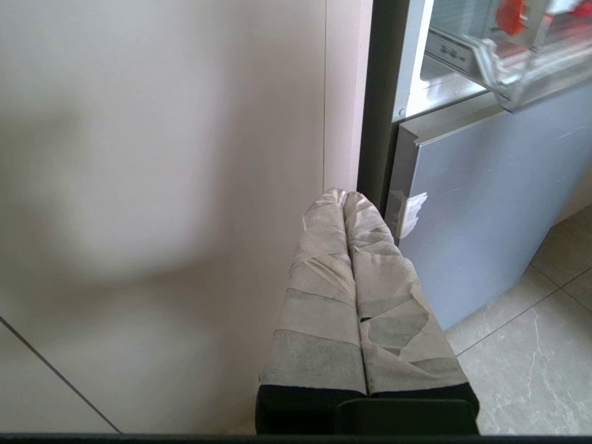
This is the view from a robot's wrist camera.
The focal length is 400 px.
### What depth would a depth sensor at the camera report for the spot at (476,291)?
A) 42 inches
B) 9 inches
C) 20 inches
A)

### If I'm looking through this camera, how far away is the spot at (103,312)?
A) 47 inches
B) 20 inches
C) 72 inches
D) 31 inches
B)

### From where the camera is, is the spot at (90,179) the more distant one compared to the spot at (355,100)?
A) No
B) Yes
A)

